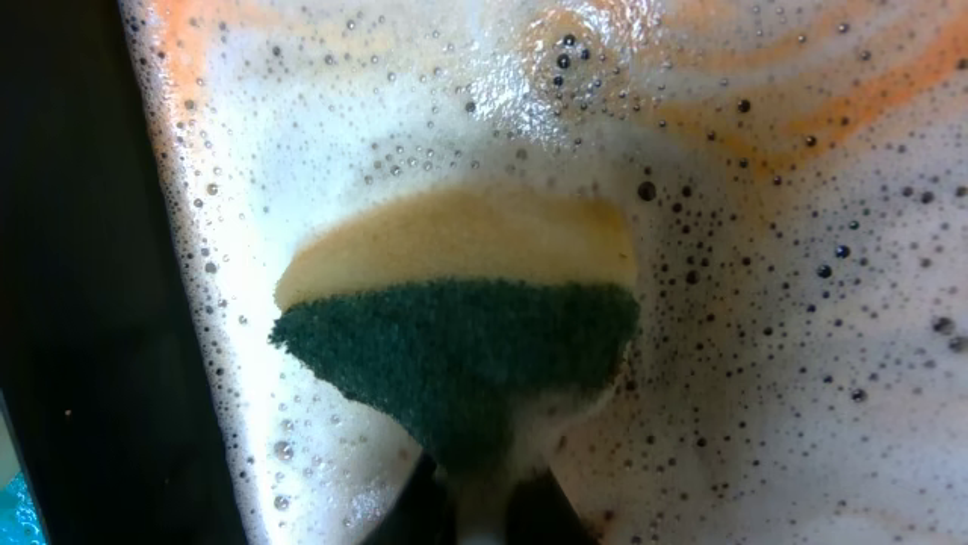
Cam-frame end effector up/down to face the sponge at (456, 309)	Up.
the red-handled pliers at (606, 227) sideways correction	Not in the image.
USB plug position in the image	No USB plug visible.
